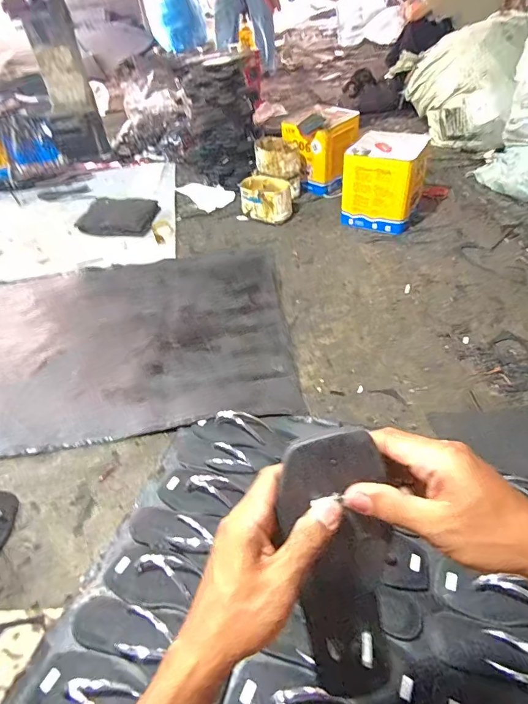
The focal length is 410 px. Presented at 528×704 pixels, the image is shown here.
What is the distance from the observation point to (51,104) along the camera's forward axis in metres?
1.86

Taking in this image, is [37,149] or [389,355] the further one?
[37,149]

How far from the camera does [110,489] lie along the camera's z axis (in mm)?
819

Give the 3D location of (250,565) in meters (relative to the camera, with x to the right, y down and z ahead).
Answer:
(-0.009, 0.142, 0.271)

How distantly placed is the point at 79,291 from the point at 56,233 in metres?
0.40

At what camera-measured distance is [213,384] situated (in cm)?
97.4

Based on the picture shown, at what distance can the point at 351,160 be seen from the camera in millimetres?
1345

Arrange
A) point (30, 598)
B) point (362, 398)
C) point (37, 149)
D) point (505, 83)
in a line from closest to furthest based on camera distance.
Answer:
point (30, 598)
point (362, 398)
point (505, 83)
point (37, 149)

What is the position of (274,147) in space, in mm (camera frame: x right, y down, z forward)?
(38, -773, 1542)

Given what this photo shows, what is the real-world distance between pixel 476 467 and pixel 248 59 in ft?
8.98

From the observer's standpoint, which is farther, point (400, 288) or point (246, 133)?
point (246, 133)

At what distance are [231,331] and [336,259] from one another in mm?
463

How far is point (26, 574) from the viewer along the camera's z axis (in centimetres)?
71.5

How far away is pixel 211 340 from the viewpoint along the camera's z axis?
109.1cm

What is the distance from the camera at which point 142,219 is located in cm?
155.7

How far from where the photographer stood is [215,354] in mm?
1058

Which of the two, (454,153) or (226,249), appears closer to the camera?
(226,249)

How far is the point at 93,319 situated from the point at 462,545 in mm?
1132

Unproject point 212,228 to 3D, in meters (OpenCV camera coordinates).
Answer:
(-0.193, -0.460, 1.524)

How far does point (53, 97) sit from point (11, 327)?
128.7 centimetres

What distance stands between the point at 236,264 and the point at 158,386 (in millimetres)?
535

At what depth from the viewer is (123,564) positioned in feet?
2.24

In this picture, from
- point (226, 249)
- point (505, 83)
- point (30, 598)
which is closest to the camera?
point (30, 598)
